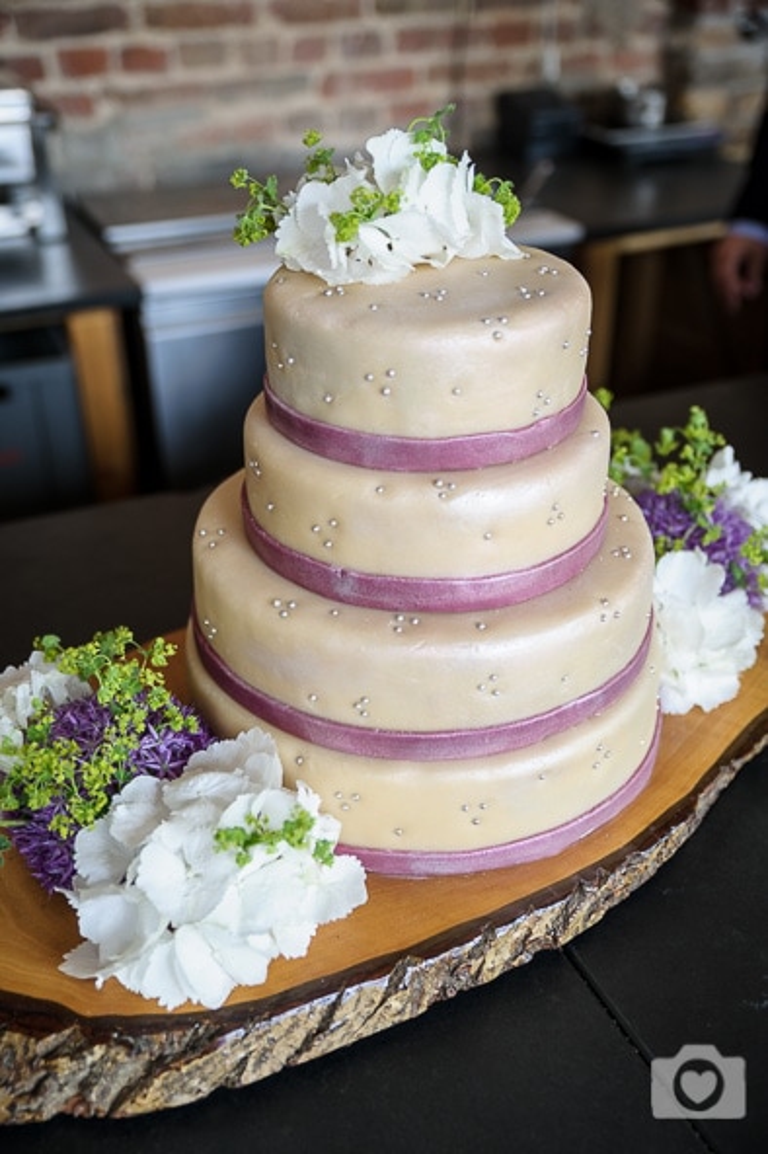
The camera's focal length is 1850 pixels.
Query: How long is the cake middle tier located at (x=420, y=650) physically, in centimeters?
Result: 26.2 cm
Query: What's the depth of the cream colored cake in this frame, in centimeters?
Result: 106.7 cm
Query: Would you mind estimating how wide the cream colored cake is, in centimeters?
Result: 26.8 cm
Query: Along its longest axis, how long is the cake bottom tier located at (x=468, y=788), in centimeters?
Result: 26.5 cm
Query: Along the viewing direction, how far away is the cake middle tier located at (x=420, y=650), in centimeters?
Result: 105.9 cm
